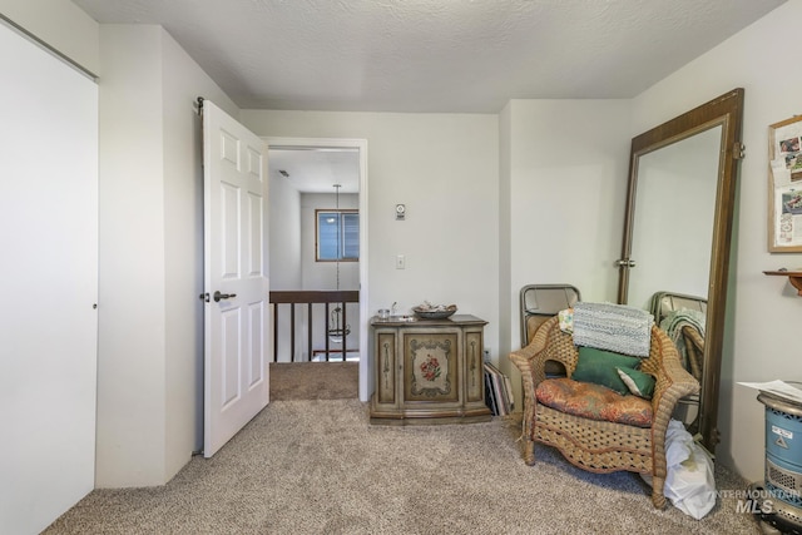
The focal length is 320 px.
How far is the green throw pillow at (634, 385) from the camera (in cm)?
178.5
